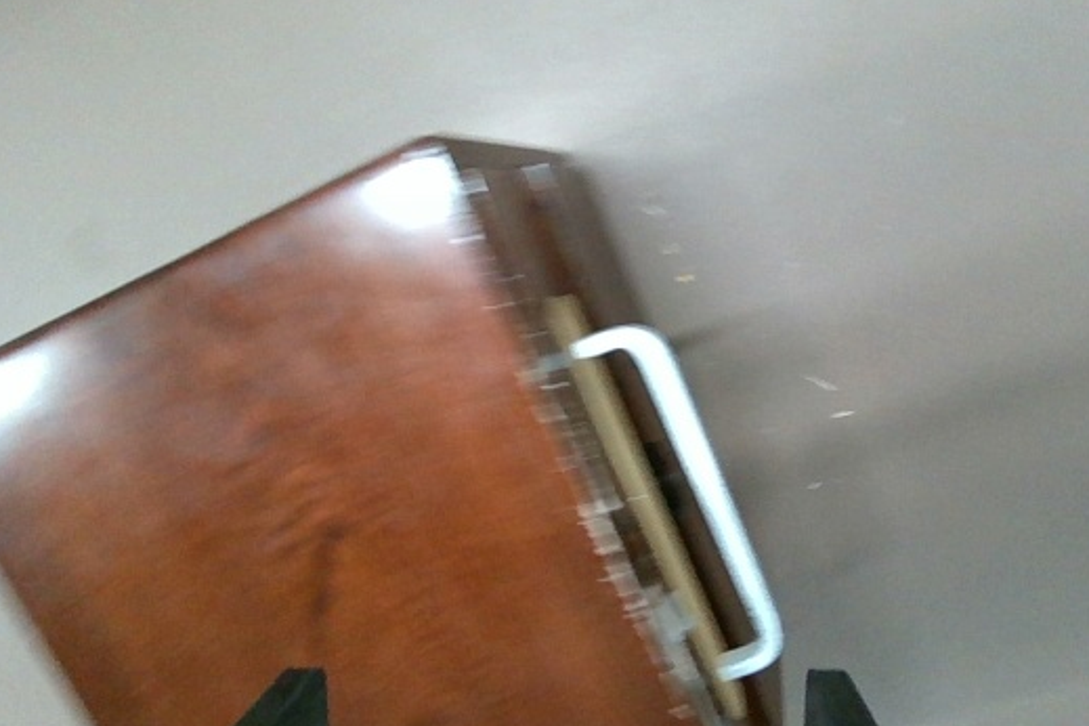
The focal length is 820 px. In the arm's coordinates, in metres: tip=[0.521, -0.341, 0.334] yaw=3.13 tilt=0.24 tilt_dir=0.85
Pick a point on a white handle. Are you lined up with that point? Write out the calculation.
White handle: pixel (643, 343)
Where the gripper would land: (663, 415)
Offset right in the picture: about -0.008 m
Offset up in the picture: about 0.031 m
Picture right, in the arm's axes = (cos(yaw), sin(yaw)) = (cos(3.13), sin(3.13)) = (-1.000, 0.012)
Picture up, in the arm's axes = (-sin(yaw), cos(yaw)) = (-0.012, -1.000)
Move = offset right * picture right + offset up * picture up = -0.008 * (-1.000, 0.012) + 0.031 * (-0.012, -1.000) = (0.008, -0.031) m
Target = tip + move = (0.521, -0.341) + (0.008, -0.031) = (0.529, -0.372) m
Length of the move = sqrt(0.008^2 + (-0.031)^2) = 0.032 m
Lined up (within 0.02 m)? 0.032 >= 0.02, so no
